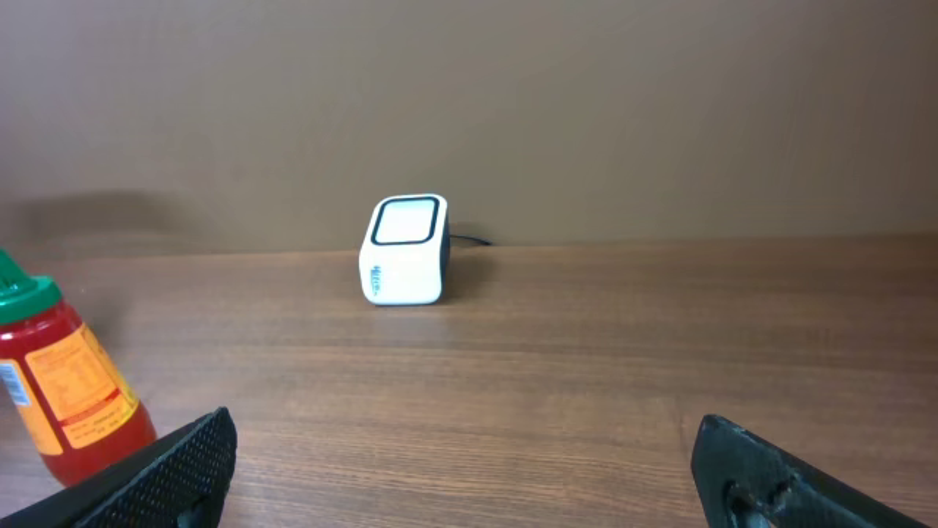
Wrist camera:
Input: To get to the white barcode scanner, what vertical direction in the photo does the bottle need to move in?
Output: up
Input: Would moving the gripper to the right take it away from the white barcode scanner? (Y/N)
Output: Y
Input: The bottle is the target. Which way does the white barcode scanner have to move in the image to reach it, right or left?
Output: left
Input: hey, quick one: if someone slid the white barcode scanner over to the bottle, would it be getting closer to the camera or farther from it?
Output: closer
